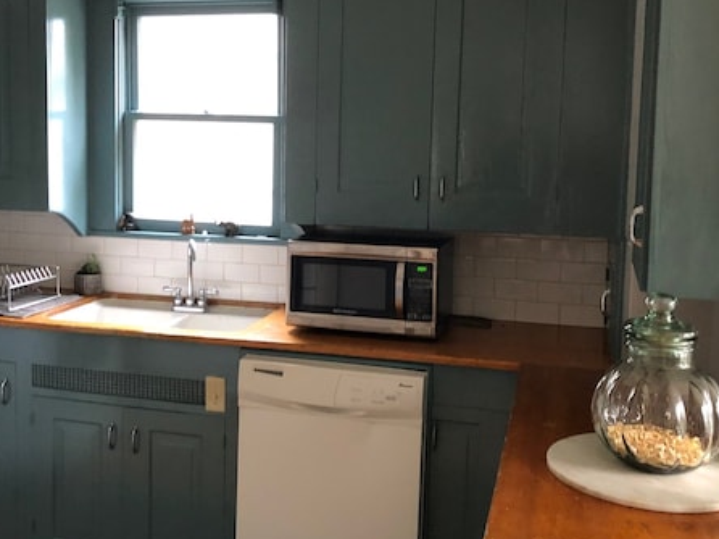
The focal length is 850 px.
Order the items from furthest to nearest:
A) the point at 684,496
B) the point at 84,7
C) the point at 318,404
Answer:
the point at 84,7
the point at 318,404
the point at 684,496

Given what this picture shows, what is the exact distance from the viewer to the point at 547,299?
128 inches

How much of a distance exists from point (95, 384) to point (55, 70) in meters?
1.24

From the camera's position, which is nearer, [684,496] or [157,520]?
[684,496]

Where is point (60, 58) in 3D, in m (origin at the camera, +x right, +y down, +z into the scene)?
(-1.19, -0.84, 3.30)

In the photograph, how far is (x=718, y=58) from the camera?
1.79 m

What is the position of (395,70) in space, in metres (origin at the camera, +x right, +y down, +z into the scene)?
(0.13, -0.69, 2.94)

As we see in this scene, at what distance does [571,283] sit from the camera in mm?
3217

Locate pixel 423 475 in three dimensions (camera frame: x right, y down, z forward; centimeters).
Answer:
(21, 67, 281)

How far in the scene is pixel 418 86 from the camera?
293 centimetres

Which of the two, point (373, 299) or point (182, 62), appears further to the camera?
point (182, 62)

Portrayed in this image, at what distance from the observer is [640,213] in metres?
2.04

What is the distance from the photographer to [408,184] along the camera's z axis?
2987 mm

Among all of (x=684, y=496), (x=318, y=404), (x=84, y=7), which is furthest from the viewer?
(x=84, y=7)

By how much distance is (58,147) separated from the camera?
10.9 feet

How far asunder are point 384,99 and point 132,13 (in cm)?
129

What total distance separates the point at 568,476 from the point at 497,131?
4.66 ft

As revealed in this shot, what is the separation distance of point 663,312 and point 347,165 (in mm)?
1444

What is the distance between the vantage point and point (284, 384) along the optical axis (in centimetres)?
285

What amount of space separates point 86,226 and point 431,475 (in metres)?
1.81

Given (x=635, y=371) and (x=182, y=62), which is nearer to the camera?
(x=635, y=371)

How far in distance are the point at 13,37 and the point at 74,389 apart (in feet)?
4.54

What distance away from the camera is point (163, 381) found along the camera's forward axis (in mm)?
3000
